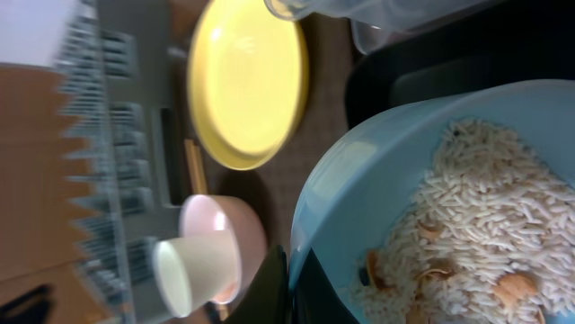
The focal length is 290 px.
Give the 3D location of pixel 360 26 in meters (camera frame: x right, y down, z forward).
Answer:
(0.054, -0.095, 0.206)

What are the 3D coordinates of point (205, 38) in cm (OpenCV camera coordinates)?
(-9.2, -14.1, 33.5)

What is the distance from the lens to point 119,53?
0.39 meters

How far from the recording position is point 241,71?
311mm

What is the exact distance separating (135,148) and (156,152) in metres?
0.03

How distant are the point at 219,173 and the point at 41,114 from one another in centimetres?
76.0

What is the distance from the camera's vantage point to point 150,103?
413mm

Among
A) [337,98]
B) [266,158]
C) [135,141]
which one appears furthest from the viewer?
[135,141]

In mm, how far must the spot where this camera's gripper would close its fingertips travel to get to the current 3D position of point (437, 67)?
155

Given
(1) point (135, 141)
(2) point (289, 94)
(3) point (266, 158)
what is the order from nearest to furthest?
1. (2) point (289, 94)
2. (3) point (266, 158)
3. (1) point (135, 141)

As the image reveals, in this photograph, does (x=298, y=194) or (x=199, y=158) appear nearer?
(x=298, y=194)

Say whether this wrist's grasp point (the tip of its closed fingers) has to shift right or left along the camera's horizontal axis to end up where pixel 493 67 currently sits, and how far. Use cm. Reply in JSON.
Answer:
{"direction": "right", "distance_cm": 11.4}

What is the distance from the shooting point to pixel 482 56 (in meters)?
0.16

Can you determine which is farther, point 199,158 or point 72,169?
point 72,169

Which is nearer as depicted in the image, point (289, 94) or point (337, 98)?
point (337, 98)

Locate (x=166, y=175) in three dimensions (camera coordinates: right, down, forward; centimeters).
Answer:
(-17.2, 2.1, 42.4)

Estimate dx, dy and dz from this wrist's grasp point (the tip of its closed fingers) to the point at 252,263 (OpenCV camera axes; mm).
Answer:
(-32, 69, 201)

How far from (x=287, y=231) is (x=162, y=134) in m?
0.25

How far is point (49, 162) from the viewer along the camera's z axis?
32.42 inches

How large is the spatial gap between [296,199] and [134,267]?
26.7 cm

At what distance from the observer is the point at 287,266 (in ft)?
0.26

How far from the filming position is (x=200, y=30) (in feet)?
1.08

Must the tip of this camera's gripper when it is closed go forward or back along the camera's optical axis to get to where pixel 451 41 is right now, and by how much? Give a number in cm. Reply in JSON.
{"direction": "forward", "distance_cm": 6.5}

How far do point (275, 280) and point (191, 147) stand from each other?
0.36 metres

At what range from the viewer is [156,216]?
41.3 centimetres

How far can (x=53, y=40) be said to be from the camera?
73.6cm

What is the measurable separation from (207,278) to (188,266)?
2.6 centimetres
